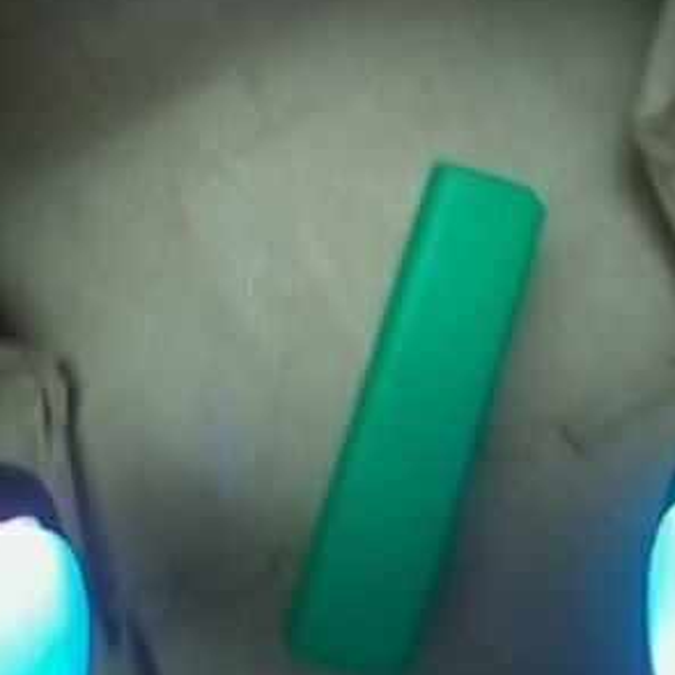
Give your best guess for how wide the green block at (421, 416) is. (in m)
Probably around 0.015 m.

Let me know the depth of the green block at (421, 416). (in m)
0.090 m from the camera.

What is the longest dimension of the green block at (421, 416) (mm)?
About 61 mm, I think.

